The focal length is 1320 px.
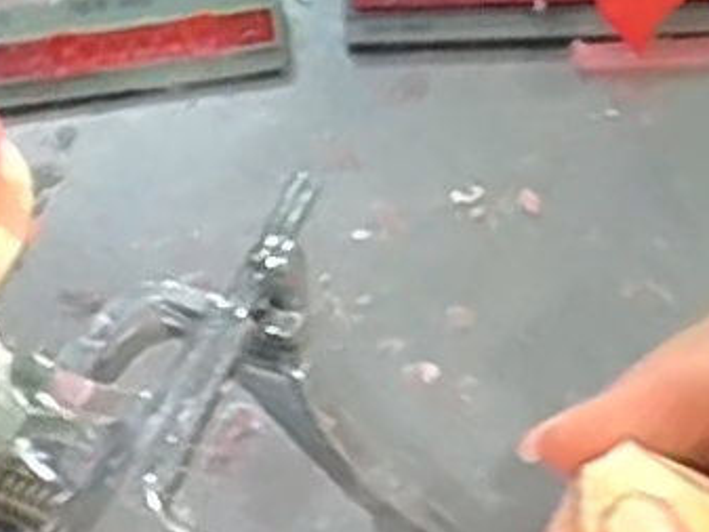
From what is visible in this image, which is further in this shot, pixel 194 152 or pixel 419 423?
pixel 194 152

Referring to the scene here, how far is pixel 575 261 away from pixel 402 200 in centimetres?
3.6

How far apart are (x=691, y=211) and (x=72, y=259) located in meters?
0.120

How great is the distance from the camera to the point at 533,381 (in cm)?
23.8

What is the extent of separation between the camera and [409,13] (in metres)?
0.271

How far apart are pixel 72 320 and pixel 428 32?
9.2 centimetres

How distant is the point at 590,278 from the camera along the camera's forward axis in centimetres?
24.7

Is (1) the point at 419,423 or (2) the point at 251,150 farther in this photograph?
(2) the point at 251,150

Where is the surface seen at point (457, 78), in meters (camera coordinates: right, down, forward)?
(0.021, -0.039, 0.268)

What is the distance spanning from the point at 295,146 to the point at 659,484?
11.8 centimetres

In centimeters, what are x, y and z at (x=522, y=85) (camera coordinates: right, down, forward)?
(3.5, -3.7, 26.7)

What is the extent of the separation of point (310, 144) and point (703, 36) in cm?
8.6

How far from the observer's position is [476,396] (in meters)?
0.238

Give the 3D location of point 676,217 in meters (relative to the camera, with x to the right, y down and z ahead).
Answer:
(0.063, -0.009, 0.254)

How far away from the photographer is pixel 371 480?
19.7 centimetres

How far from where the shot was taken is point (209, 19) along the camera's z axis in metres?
0.272

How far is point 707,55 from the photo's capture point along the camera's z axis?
26.8 centimetres

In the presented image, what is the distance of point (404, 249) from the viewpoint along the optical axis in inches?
9.94

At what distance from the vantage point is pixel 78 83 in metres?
0.269

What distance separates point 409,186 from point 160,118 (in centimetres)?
5.2
